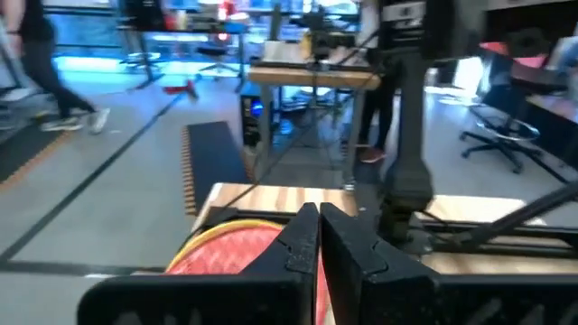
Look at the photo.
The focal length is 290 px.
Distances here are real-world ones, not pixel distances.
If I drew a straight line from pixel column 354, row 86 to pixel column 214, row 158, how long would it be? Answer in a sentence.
The distance of pixel column 354, row 86 from pixel column 214, row 158 is about 1263 millimetres.
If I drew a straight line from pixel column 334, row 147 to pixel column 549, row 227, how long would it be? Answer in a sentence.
The distance of pixel column 334, row 147 from pixel column 549, row 227 is about 2080 millimetres.
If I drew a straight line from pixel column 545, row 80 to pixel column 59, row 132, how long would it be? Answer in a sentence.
The distance of pixel column 545, row 80 from pixel column 59, row 132 is about 4294 millimetres.
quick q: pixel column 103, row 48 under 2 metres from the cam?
no
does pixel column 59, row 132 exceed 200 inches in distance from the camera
no
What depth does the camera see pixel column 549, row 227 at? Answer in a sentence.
The distance from the camera to pixel column 549, row 227 is 593 millimetres.
